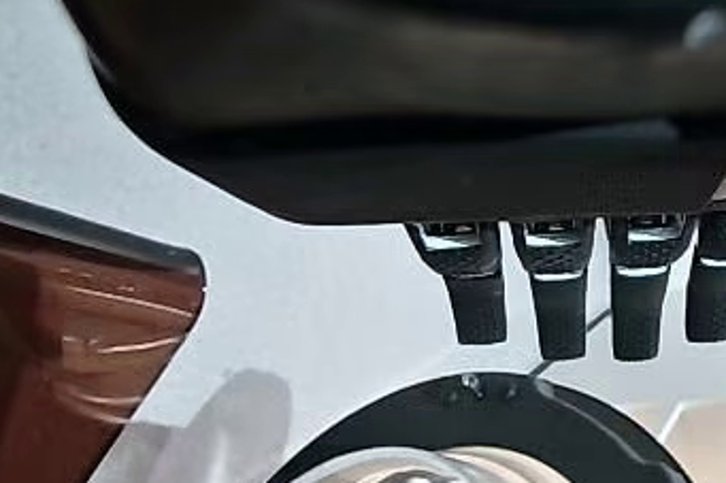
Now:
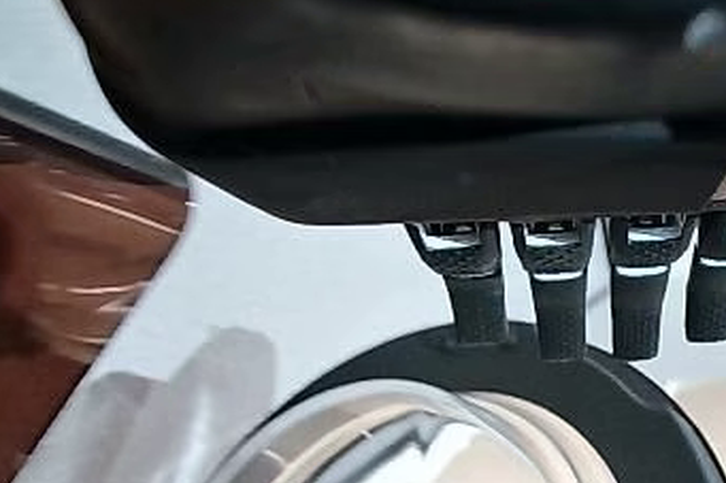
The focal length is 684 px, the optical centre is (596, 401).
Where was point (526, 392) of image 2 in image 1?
[521, 444]
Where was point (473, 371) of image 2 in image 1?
[469, 425]
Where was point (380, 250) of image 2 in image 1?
[388, 286]
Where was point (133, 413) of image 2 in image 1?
[153, 461]
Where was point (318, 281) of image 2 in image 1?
[327, 320]
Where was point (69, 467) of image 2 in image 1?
out of view
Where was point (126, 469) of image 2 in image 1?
out of view
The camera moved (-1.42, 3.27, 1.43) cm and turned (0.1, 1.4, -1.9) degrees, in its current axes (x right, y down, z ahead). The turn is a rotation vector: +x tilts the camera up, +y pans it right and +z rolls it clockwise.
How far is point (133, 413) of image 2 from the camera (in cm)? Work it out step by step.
Same point in image 1: (153, 461)
Lens distortion: small
With the camera's turn undone = (153, 461) rotated by (-0.1, -1.4, 1.9) degrees = (127, 448)
Shift in y = 448 − 413 = 35 px
Pixels from centre = 448 − 401 = 47 px
Depth = (focal length × move down − pixels from centre × move ahead) ÷ shift = (684 × 3.27 − 47 × 1.43) ÷ 35 = (2236.68 − 67.21) ÷ 35 = 2169.47 ÷ 35 = 62.0 cm
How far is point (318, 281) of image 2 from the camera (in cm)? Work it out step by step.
Same point in image 1: (327, 320)
Lens distortion: small
With the camera's turn undone = (327, 320) rotated by (-0.1, -1.4, 1.9) degrees = (310, 311)
Shift in y = 311 − 281 = 30 px
Pixels from centre = 311 − 401 = -90 px
Depth = (focal length × move down − pixels from centre × move ahead) ÷ shift = (684 × 3.27 − (-90) × 1.43) ÷ 30 = (2236.68 − (-128.7)) ÷ 30 = 2365.38 ÷ 30 = 78.8 cm
